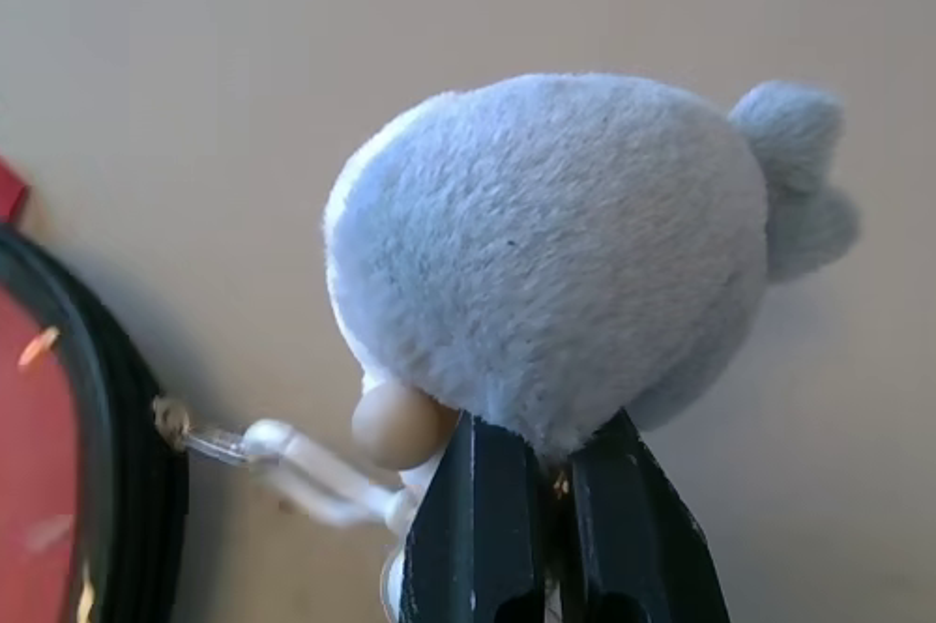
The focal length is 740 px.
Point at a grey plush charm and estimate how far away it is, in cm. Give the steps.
Location: (556, 247)
Edges: (565, 75), (616, 412)
Size in the image = sqrt((616 - 565)^2 + (412 - 75)^2) = 341 px
Real size: about 4.9 cm
Distance = focal length * real size / size in the image = 740 * 4.9 / 341 = 10.6 cm
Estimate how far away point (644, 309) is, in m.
0.102
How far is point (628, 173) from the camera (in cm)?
10.1
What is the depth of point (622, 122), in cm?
10.3
